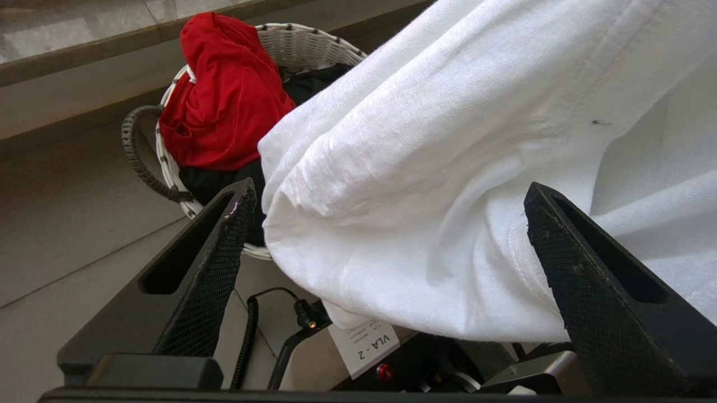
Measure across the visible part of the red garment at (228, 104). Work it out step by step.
True span ~ 21.4 cm
Opposite edges: (212, 169), (248, 25)
Span in the image = sqrt((248 - 212)**2 + (169 - 25)**2) = 148 px
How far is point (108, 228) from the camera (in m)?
0.726
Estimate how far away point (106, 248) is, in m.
0.717
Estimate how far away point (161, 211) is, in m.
0.770
